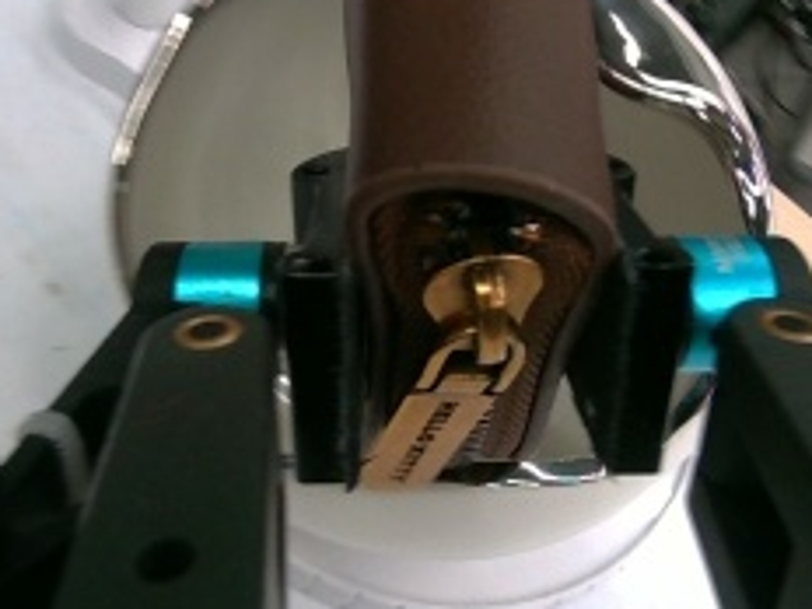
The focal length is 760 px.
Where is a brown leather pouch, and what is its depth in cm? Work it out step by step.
Position in the image: (481, 183)
Edge pixels: (351, 161), (603, 161)
Size in pixels = 603 - 351 = 252 px
Physical size ≈ 3.0 cm
Depth = focal length × physical size / size in pixels = 760 × 3.0 / 252 = 9.0 cm
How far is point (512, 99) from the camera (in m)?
0.09
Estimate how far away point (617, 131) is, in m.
0.15
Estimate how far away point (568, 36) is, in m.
0.09
